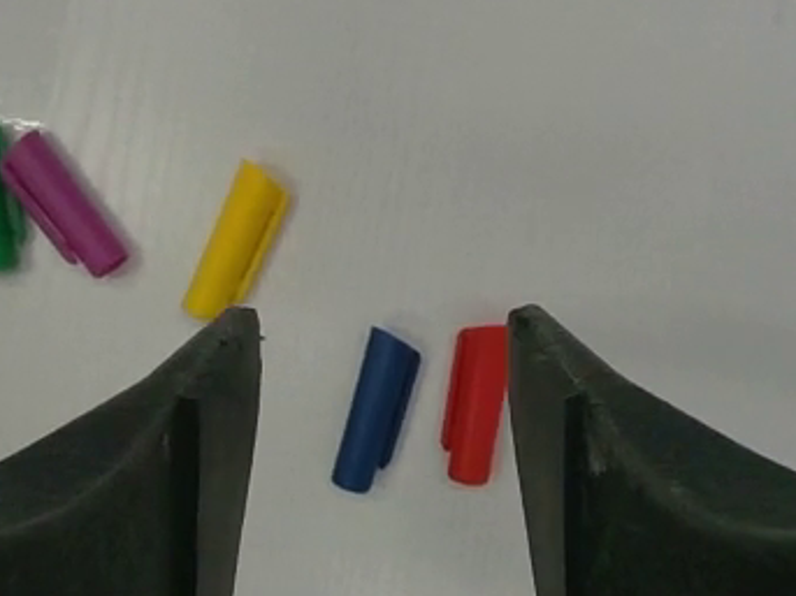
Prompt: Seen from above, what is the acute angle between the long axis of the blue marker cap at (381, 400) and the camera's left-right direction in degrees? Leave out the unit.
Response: 75

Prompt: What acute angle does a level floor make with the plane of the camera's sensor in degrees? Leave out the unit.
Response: 6

